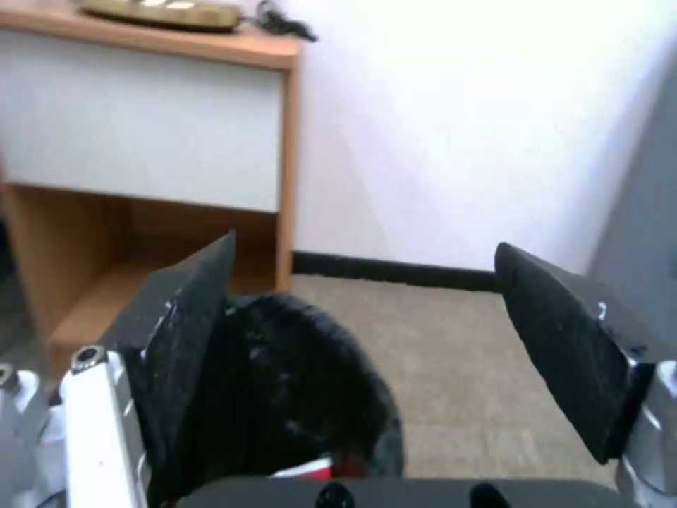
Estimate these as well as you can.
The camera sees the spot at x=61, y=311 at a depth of 57.4 centimetres.
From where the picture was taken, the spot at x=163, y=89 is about 42.3 centimetres away.
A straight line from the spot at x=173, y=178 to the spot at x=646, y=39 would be 99.1 centimetres long.
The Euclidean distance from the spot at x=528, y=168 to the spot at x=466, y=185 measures 15.7 centimetres.
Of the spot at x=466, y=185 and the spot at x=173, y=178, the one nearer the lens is the spot at x=173, y=178.
